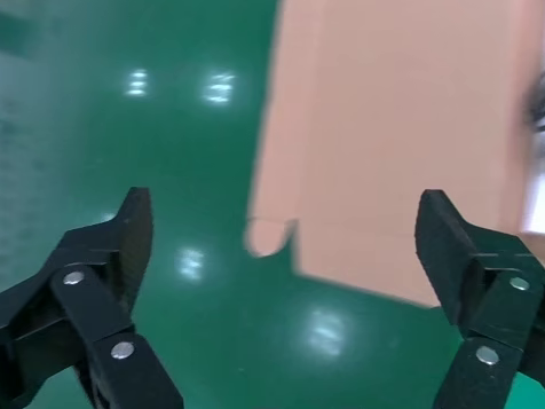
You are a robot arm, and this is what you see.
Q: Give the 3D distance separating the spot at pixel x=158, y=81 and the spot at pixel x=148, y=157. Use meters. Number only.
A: 0.106
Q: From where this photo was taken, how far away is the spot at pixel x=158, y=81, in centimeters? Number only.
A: 68.0
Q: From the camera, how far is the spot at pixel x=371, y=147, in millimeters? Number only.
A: 407
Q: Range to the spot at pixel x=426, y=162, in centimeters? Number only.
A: 37.4
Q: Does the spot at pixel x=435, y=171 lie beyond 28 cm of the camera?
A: yes
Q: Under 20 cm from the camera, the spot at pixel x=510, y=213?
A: no
